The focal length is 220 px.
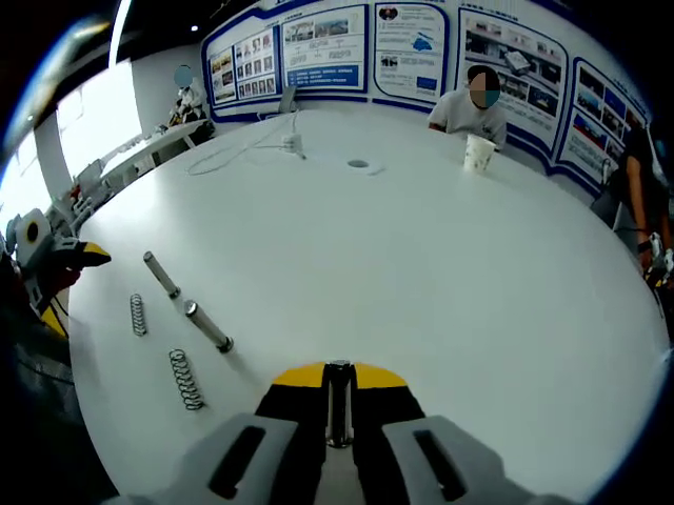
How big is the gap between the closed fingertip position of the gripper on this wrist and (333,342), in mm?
38

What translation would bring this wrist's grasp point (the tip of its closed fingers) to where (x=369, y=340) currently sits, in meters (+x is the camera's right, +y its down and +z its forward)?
(0.018, 0.001, 0.037)

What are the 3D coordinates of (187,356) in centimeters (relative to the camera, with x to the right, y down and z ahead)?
(-13.1, 8.3, 14.3)

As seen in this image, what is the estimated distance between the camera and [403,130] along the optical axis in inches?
25.55

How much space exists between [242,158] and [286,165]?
0.15 m

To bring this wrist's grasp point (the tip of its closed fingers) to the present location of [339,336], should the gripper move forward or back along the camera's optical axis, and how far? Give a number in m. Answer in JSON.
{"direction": "forward", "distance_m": 0.040}

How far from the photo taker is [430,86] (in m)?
1.38

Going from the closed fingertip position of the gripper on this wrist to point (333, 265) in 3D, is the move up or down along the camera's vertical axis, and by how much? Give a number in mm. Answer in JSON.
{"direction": "up", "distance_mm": 56}

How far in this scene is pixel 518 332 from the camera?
0.510ft

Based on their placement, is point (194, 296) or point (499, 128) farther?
point (499, 128)

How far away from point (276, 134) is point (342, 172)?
1.324 ft

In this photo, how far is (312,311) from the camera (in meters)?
0.18

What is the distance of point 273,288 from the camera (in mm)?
197

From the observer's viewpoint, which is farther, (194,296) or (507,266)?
(507,266)

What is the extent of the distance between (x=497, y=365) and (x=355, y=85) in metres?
2.47

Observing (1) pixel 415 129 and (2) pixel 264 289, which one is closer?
(2) pixel 264 289

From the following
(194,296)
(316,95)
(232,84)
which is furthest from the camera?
(232,84)

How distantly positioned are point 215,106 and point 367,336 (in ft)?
16.21

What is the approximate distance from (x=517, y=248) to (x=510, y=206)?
13.8 cm

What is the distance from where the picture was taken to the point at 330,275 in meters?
0.21

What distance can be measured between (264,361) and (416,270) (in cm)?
16.2

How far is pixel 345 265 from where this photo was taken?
0.712ft

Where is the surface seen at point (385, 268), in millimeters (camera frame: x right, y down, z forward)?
(44, 9, 215)

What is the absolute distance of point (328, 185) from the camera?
334mm

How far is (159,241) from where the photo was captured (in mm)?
248

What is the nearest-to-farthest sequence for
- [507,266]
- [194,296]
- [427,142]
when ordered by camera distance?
[194,296] → [507,266] → [427,142]

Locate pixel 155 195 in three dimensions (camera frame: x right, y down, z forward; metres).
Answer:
(-0.436, -0.152, 0.366)
